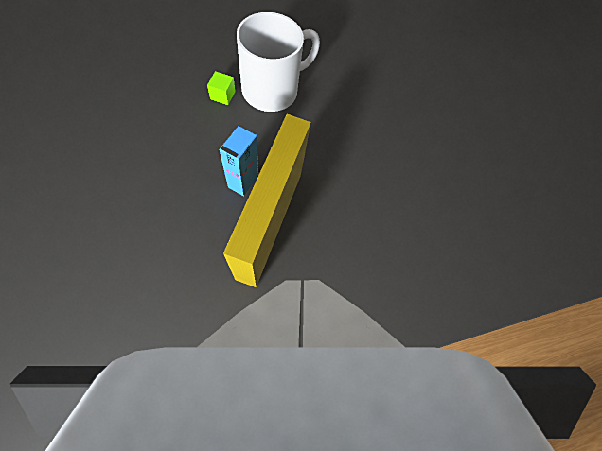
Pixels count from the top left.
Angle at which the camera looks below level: 68 degrees
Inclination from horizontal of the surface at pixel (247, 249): 0 degrees
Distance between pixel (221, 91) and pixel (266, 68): 0.081 meters
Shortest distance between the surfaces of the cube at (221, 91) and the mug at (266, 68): 0.010 meters
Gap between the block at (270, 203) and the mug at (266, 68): 0.096 meters
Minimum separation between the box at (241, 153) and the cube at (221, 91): 0.104 meters
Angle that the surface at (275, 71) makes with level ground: 90 degrees
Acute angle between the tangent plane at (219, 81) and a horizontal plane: 0 degrees
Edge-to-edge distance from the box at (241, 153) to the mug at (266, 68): 0.097 meters
